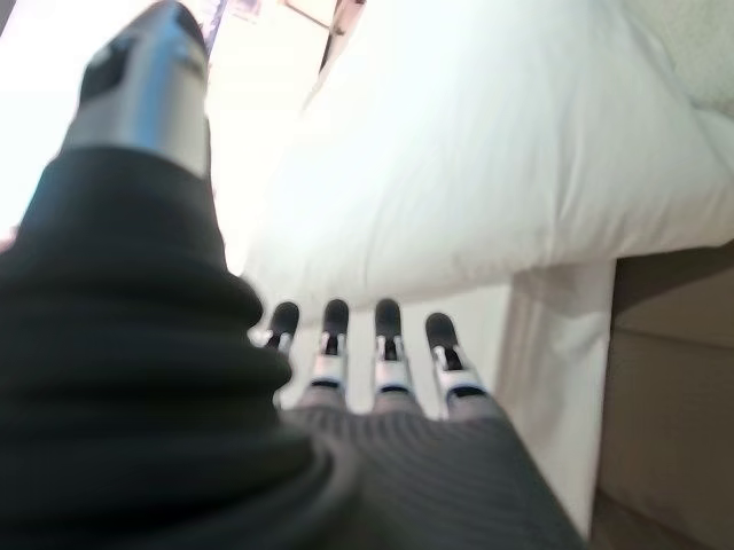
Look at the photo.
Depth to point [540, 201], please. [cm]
39.3 cm.
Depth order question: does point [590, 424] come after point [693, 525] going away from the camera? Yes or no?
Yes.
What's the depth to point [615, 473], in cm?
39.5 cm.
